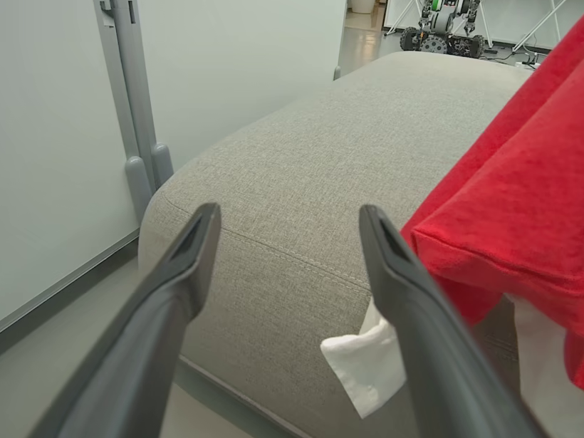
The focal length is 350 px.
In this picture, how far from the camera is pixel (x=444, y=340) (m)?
It's roughly 0.067 m from the lens.
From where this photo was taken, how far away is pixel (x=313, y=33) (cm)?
It's about 108.5 cm away.
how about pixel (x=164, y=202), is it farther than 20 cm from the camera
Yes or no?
Yes
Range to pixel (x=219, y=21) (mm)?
Depth: 705 mm.
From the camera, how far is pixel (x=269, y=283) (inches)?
I'd estimate 12.7 in.
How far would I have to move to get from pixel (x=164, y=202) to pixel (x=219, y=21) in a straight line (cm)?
Straight line: 51.2 cm.
